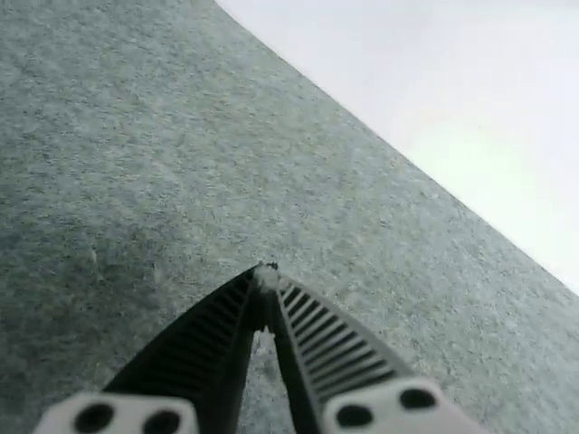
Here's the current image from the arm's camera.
Q: Estimate how far from the lens the point at [488, 166] is.
A: approximately 41.9 cm
Q: Distance from camera to the point at [125, 70] minus distance to the point at [118, 151]: what is it?
A: approximately 7.3 cm
Q: please estimate depth for the point at [36, 409]
A: approximately 17.7 cm
Q: What distance separates the point at [26, 217] from the camera?
A: approximately 23.6 cm
Q: Report the depth value at the point at [194, 254].
A: approximately 26.9 cm
Q: Are the camera and the point at [247, 249] separated by more than 65 cm?
A: no
